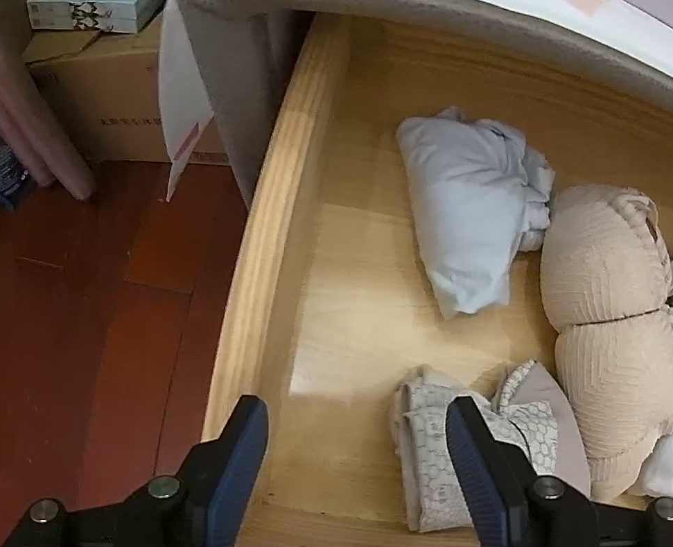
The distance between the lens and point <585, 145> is 10.0in.
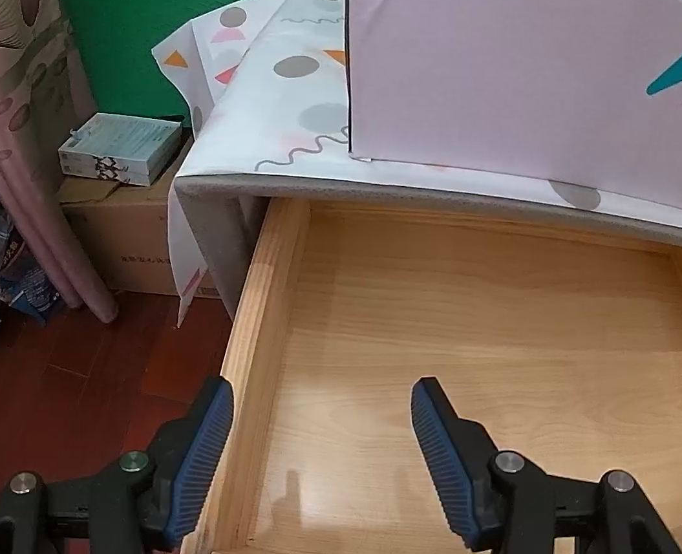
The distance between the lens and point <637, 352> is 10.7in.
